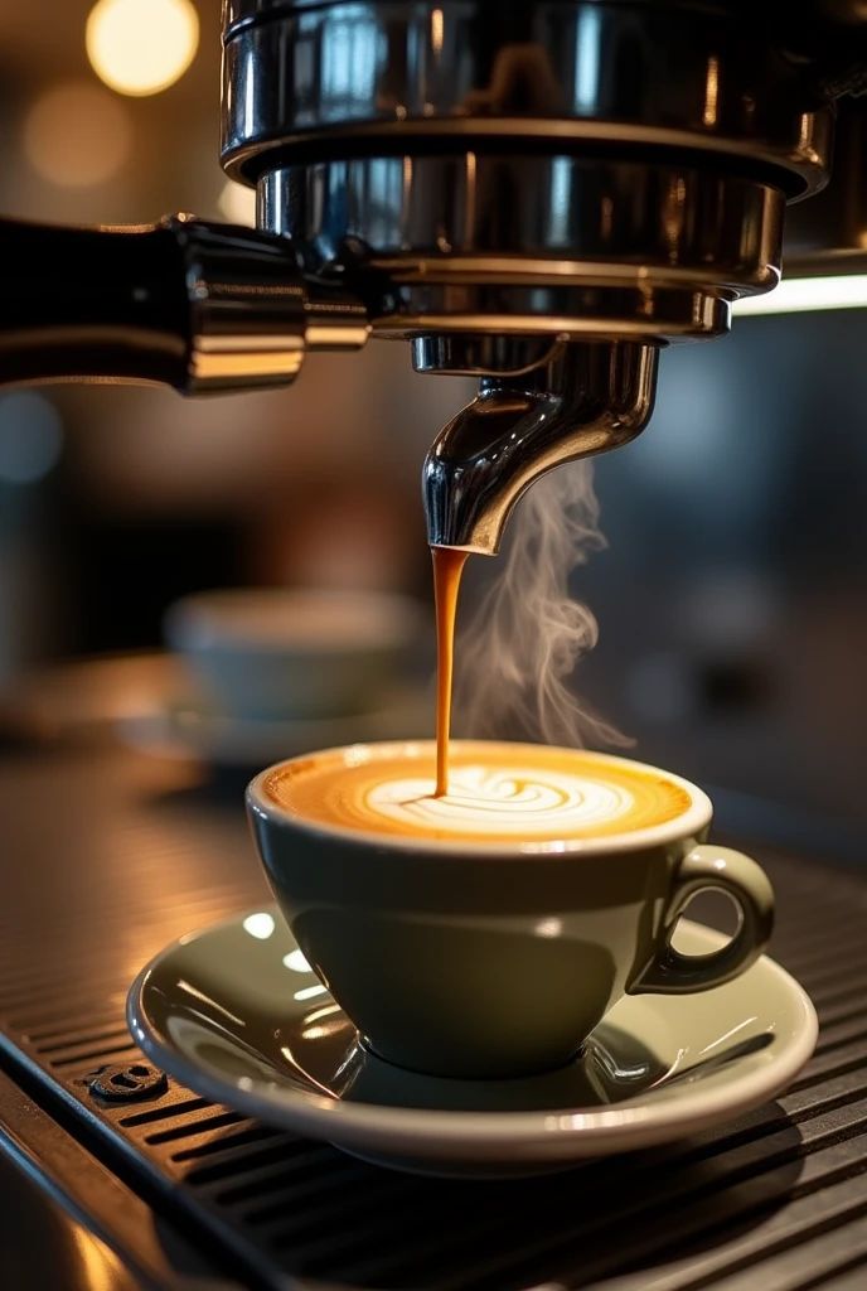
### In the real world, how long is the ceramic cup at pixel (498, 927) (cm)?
9.9 centimeters.

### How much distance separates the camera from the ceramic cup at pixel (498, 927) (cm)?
45.0 centimeters.

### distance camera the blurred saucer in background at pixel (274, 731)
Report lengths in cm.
84.1 centimeters.

